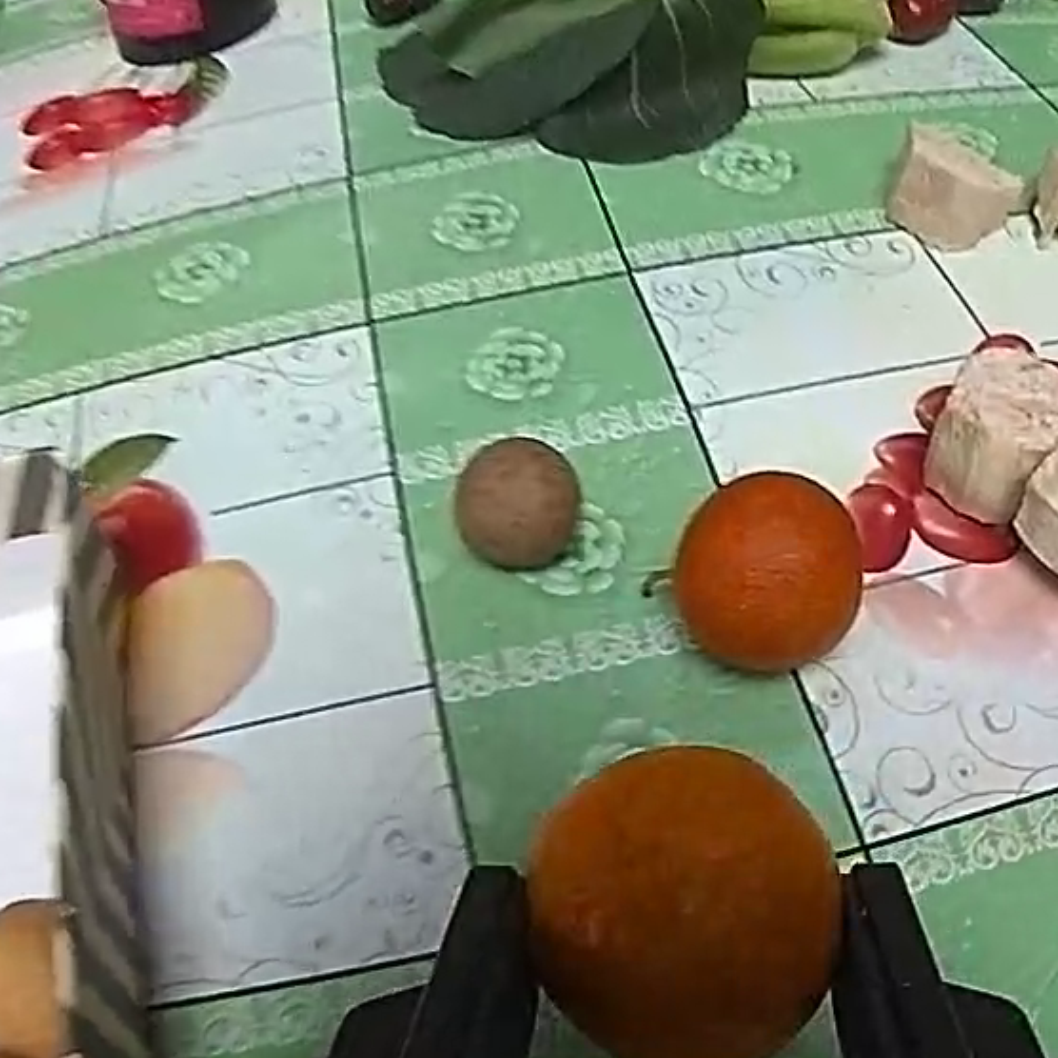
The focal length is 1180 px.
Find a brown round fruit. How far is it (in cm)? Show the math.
Pixel: (520, 493)
Opposite edges: (502, 568), (530, 438)
Size in pixels = √((530 - 502)² + (568 - 438)²) = 133 px
Physical size ≈ 2.2 cm
Distance from the camera = focal length · physical size / size in pixels = 1180 · 2.2 / 133 = 19.5 cm
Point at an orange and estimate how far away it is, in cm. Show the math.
Pixel: (678, 880)
Opposite edges: (528, 912), (840, 912)
Size in pixels = 840 - 528 = 312 px
Physical size ≈ 3.0 cm
Distance from the camera = focal length · physical size / size in pixels = 1180 · 3.0 / 312 = 11.3 cm
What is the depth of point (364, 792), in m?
0.18
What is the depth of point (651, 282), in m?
0.25
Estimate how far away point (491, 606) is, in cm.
20.2
